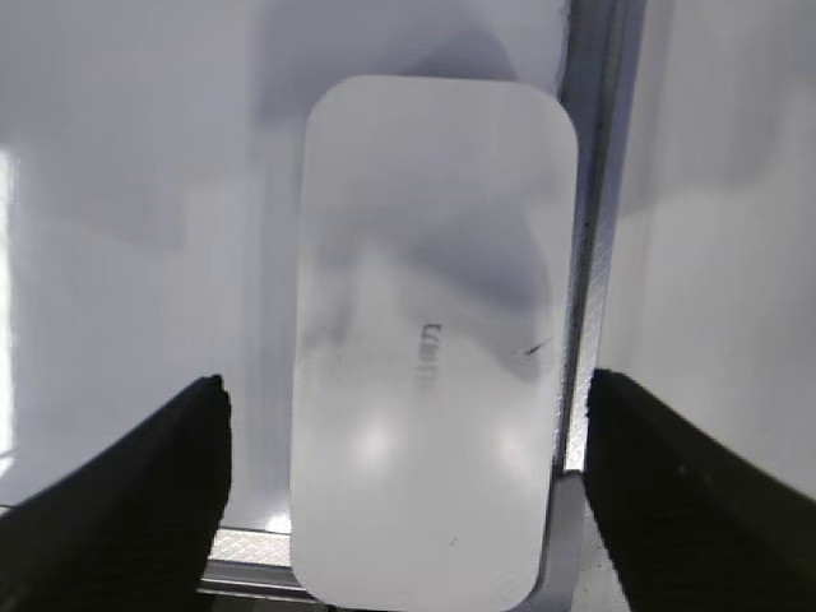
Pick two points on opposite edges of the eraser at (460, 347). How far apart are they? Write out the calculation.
True size ≈ 6.1 cm
Edges: (296, 338), (562, 353)
Size in the image = √((562 − 296)² + (353 − 338)²) = 266 px
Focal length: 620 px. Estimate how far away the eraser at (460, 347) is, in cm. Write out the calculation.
Distance = focal length × true size / size in the image = 620 × 6.1 / 266 = 14.2 cm
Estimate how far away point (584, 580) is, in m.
0.20
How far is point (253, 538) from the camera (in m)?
0.18
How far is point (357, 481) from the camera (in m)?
0.15
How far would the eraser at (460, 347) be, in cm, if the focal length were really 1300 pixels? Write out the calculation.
Distance = focal length × true size / size in the image = 1300 × 6.1 / 266 = 29.8 cm
